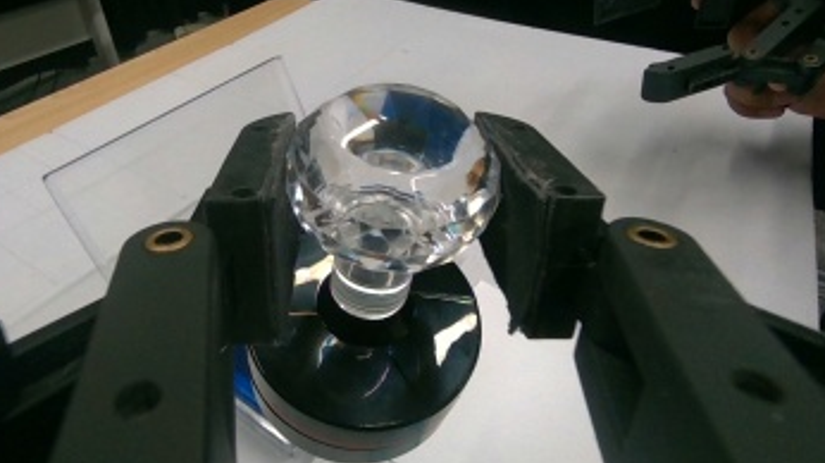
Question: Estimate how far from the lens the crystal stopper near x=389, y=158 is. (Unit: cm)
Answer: 9.3 centimeters

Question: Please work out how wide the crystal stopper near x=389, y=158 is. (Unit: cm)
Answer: 3.5 centimeters

